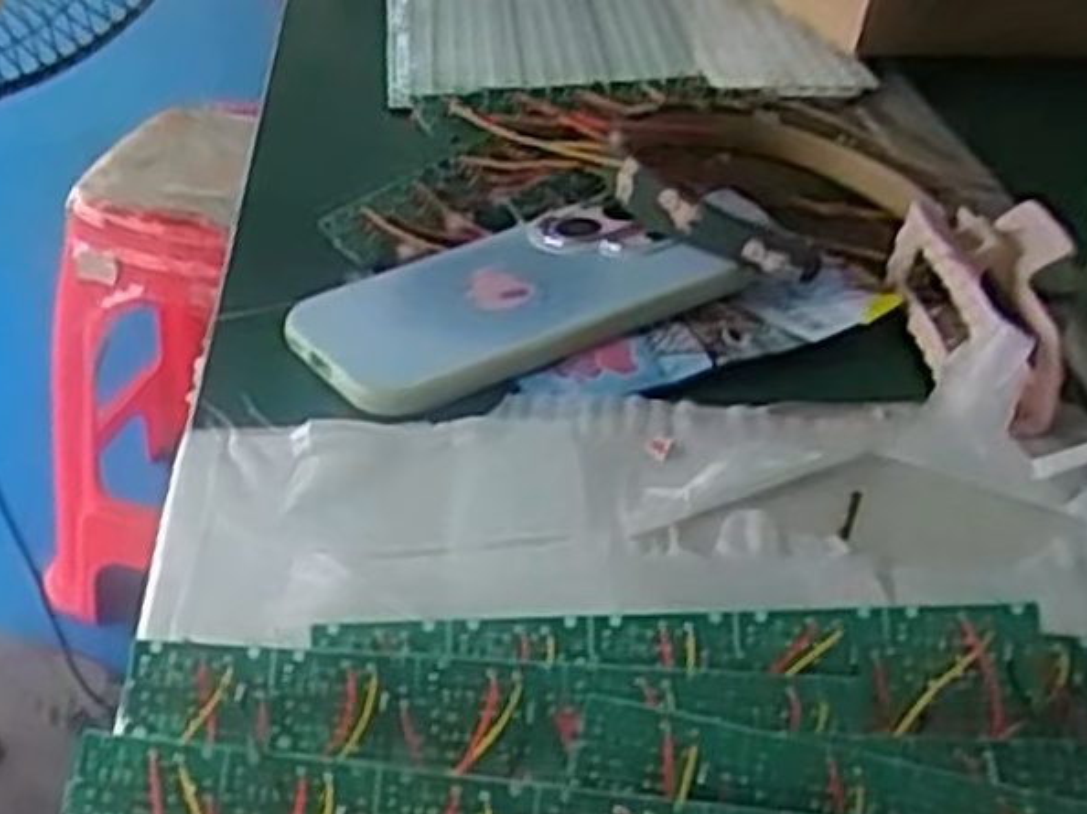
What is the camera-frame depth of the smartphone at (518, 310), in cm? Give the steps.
Edge pixels: (314, 372), (688, 245)
True size across the view ≈ 14.6 cm
Apparent size = √((688 − 314)² + (372 − 245)²) = 395 px
Focal length ≈ 1390 px
Depth = focal length × true size / apparent size = 1390 × 14.6 / 395 = 51.4 cm
